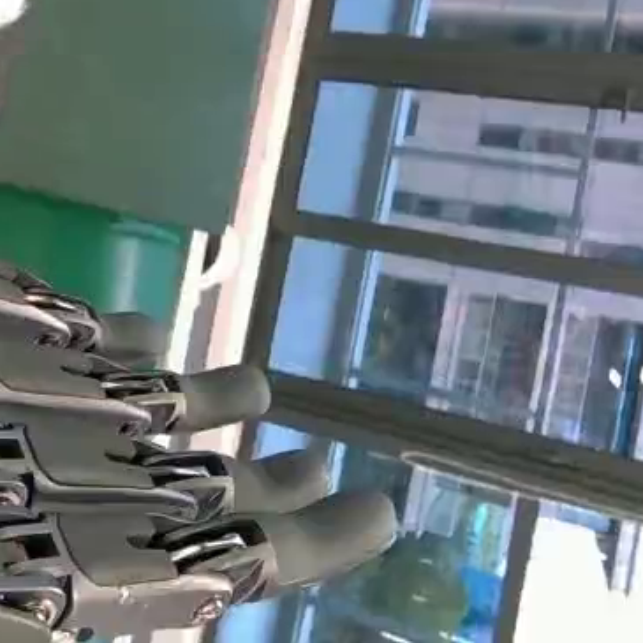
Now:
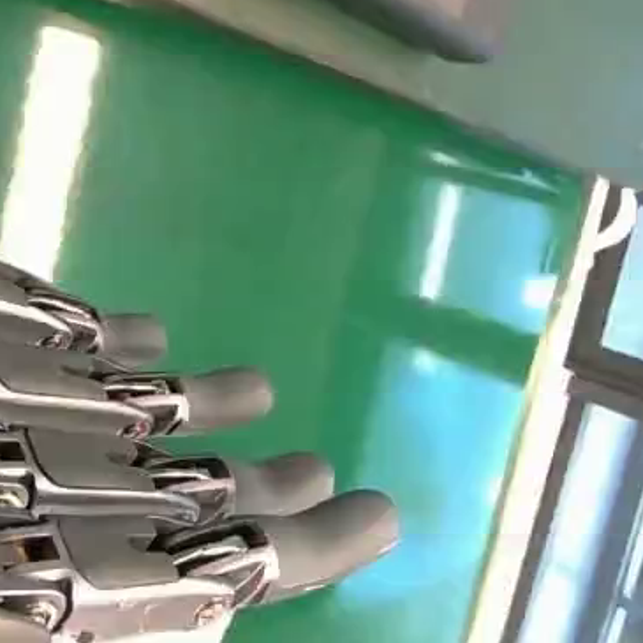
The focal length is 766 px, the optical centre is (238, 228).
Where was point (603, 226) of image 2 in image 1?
[205, 268]
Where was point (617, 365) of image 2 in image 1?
[302, 384]
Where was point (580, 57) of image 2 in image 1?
[139, 117]
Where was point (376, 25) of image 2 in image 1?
out of view
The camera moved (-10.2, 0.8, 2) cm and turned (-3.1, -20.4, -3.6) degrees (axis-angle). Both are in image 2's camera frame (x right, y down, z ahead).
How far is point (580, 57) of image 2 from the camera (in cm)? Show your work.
Match in image 1: (139, 117)
Lens distortion: small
With the camera's turn undone = (139, 117) rotated by (3.1, 20.4, 3.6) degrees = (424, 74)
Disparity in x = 424 - 580 = -156 px
Pixels from centre = 424 - 238 = 186 px
Depth = (focal length * move right - pixels from centre * move ahead) / disparity = (766 * (-10.2) - 186 * 2) / (-156) = (-7813.2 - 372) / (-156) = -8185.2 / (-156) = 52.5 cm
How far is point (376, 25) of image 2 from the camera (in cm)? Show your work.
Match in image 1: out of view, so can't triangulate
Depth by eye ~ 34.9 cm
